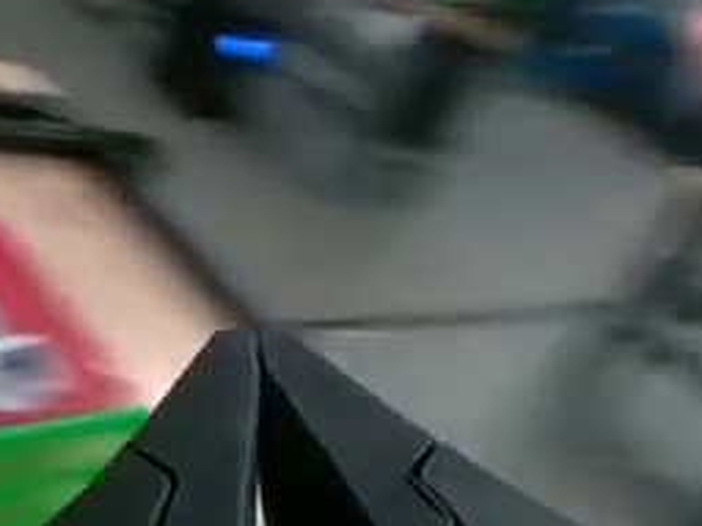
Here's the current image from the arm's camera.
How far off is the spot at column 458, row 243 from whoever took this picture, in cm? Approximately 396.3 cm.
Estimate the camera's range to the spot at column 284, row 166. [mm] Approximately 3722 mm.
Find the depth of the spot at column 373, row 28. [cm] Approximately 369.6 cm.
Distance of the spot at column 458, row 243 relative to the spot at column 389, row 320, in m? Approximately 1.054 m.
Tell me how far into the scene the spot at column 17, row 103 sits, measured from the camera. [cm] Approximately 73.8 cm.
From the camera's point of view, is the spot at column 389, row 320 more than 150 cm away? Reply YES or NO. YES.
